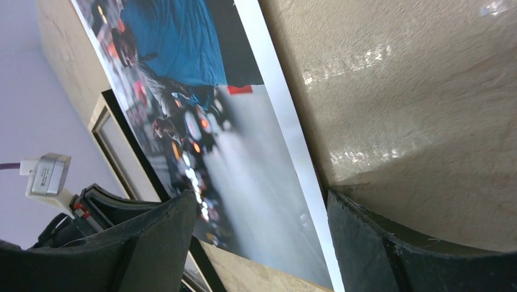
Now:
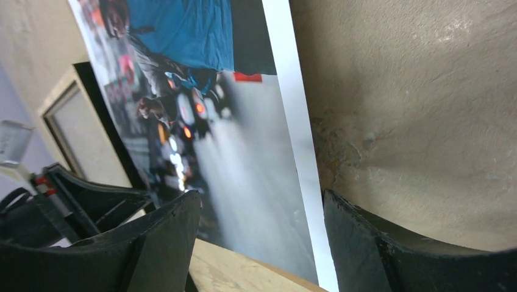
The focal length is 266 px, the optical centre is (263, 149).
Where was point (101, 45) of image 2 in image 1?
[118, 75]
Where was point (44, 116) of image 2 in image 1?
[93, 131]
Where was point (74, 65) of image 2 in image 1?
[102, 93]
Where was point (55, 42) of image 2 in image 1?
[90, 70]
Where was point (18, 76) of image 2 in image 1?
[73, 95]
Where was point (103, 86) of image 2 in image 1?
[125, 111]
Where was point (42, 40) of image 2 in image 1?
[82, 67]
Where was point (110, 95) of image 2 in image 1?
[131, 119]
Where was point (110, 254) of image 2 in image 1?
on the gripper
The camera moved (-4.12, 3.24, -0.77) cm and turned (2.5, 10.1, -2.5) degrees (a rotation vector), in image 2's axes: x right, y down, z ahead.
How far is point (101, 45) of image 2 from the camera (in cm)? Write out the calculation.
Match in image 1: (118, 75)
Lens distortion: small
Without the rotation = (118, 75) rotated by (-2.5, -10.1, 2.5) degrees = (56, 71)
Disparity in x = 56 - 101 = -45 px
Pixels from centre = 56 - 263 = -207 px
Depth = (focal length × move right - pixels from centre × move ahead) / disparity = (266 × (-4.12) - (-207) × (-0.77)) / (-45) = (-1095.92 - 159.39) / (-45) = -1255.31 / (-45) = 27.9 cm
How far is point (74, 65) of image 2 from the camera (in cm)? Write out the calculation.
Match in image 1: (102, 93)
Lens distortion: small
Without the rotation = (102, 93) rotated by (-2.5, -10.1, 2.5) degrees = (34, 89)
Disparity in x = 34 - 74 = -40 px
Pixels from centre = 34 - 263 = -229 px
Depth = (focal length × move right - pixels from centre × move ahead) / disparity = (266 × (-4.12) - (-229) × (-0.77)) / (-40) = (-1095.92 - 176.33) / (-40) = -1272.25 / (-40) = 31.8 cm
